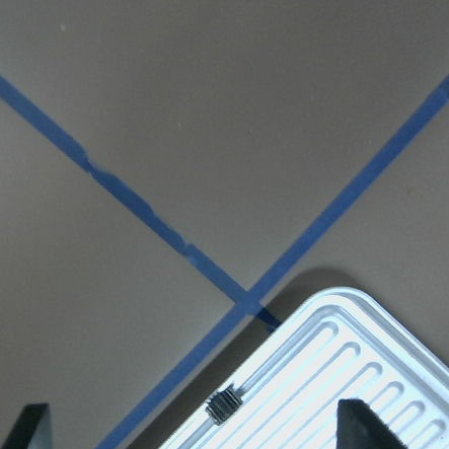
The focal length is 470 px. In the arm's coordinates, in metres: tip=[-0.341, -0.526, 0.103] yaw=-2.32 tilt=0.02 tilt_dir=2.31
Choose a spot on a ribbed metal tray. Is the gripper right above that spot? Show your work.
Ribbed metal tray: at (340, 349)
Where the gripper would land: (177, 315)
Offset right in the picture ≈ 0.093 m
Offset up in the picture ≈ -0.021 m
Picture right, in the arm's axes = (cos(yaw), sin(yaw)) = (cos(-2.32), sin(-2.32)) = (-0.681, -0.732)
Picture up, in the arm's axes = (-sin(yaw), cos(yaw)) = (0.732, -0.681)
Move = offset right × picture right + offset up × picture up = 0.093 × (-0.681, -0.732) + (-0.021) × (0.732, -0.681) = (-0.079, -0.054) m
Goal = tip + move = (-0.341, -0.526) + (-0.079, -0.054) = (-0.420, -0.580) m
Distance to move = √((-0.079)² + (-0.054)²) = 0.096 m
Lined up (within 0.02 m)? 0.096 ≥ 0.02, so no
